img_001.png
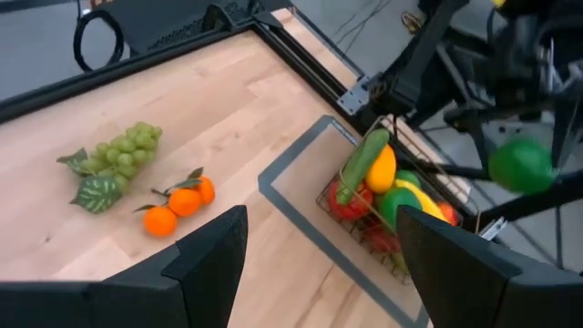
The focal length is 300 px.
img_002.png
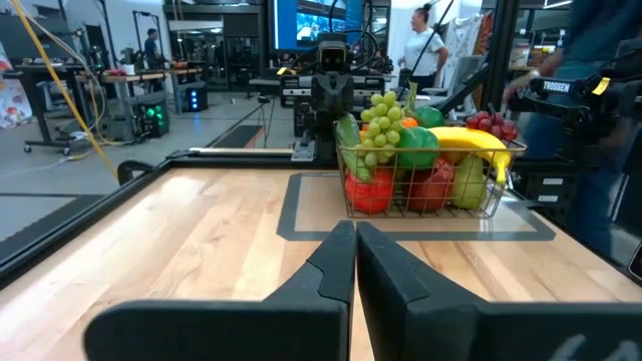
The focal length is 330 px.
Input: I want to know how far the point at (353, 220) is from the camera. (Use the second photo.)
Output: 0.516m
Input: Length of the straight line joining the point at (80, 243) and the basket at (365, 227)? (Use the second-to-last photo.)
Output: 0.434m
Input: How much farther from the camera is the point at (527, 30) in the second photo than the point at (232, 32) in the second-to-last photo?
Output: 4.796m
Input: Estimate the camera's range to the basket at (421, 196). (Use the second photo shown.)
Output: 0.513m
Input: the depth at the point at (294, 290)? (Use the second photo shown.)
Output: 0.063m
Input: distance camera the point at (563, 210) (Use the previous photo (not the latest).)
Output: 2.946m
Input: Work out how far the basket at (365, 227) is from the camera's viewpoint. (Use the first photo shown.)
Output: 0.537m
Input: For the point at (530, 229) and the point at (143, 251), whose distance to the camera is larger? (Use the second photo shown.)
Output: the point at (530, 229)
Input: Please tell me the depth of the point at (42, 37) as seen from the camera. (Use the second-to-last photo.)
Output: 1.358m
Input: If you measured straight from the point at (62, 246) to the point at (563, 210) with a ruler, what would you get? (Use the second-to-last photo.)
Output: 3.980m
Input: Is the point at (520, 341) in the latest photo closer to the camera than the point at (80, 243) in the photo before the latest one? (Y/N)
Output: Y
